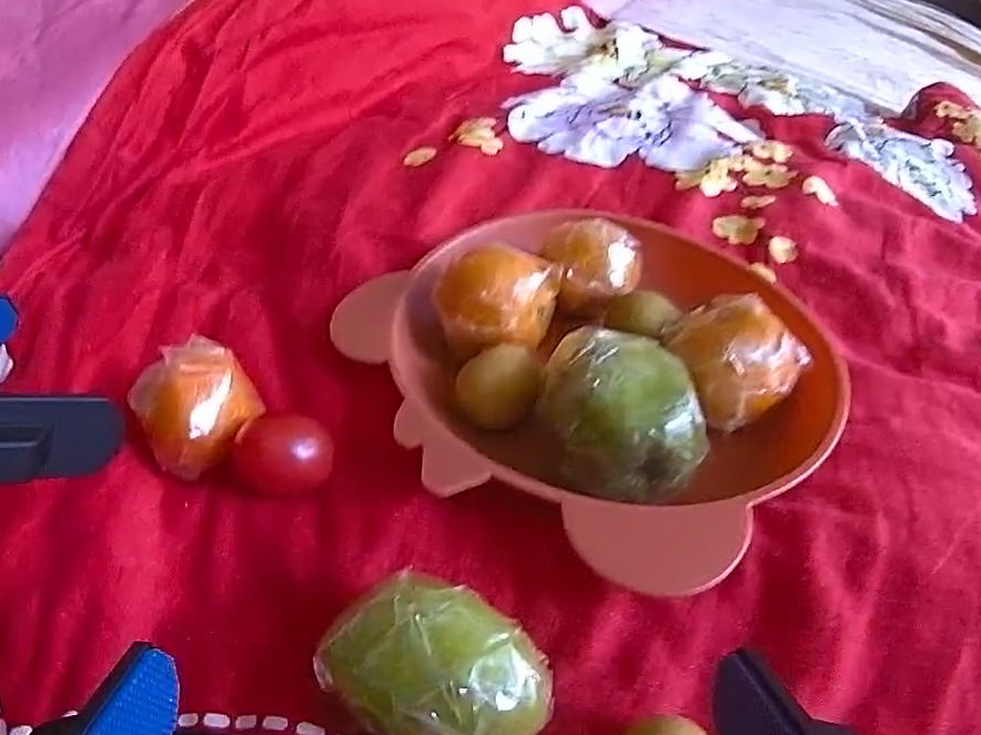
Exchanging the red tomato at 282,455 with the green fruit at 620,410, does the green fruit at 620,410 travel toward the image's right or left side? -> Left.
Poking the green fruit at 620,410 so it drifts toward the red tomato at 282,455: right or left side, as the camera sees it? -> Right.
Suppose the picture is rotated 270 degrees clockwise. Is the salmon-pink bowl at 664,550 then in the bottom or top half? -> Top.
